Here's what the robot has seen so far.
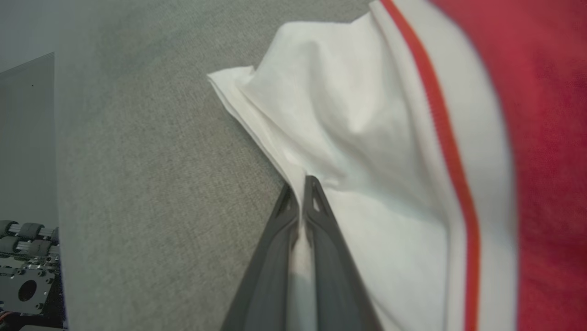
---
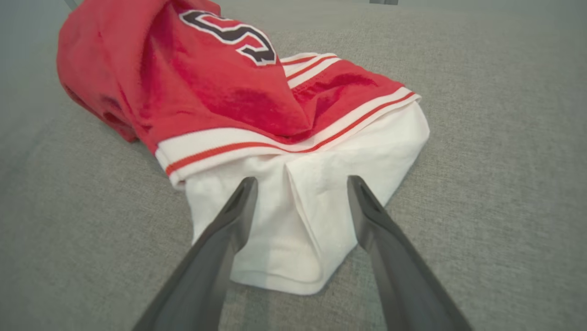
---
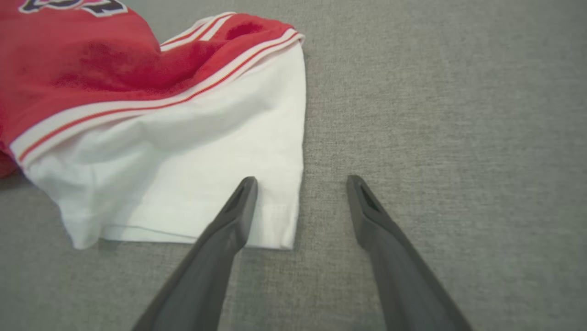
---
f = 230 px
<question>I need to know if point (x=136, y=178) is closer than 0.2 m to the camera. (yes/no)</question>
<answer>yes</answer>
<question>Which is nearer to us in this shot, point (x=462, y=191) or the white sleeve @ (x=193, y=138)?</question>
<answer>point (x=462, y=191)</answer>
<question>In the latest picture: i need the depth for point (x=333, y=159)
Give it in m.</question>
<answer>0.109</answer>
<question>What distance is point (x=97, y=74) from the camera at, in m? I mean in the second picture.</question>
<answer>0.111</answer>
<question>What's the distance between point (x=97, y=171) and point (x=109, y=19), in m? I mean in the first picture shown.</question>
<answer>0.128</answer>
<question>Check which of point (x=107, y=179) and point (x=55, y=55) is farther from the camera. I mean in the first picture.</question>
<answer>point (x=55, y=55)</answer>
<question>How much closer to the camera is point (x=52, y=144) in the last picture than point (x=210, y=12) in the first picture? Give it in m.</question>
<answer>0.056</answer>
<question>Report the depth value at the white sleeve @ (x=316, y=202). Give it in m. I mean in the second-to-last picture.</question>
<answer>0.111</answer>
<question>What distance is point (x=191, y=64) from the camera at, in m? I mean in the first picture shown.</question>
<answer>0.130</answer>
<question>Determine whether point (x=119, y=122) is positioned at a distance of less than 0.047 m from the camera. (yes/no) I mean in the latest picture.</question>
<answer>no</answer>
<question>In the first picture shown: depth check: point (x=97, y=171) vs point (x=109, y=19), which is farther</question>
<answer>point (x=109, y=19)</answer>
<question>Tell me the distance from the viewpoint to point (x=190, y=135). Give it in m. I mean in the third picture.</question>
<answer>0.120</answer>
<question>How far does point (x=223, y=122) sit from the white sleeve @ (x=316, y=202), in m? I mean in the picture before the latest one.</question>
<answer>0.059</answer>
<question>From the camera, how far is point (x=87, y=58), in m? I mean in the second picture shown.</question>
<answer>0.114</answer>
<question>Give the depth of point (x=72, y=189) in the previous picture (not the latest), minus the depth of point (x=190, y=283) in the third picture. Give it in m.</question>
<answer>0.103</answer>
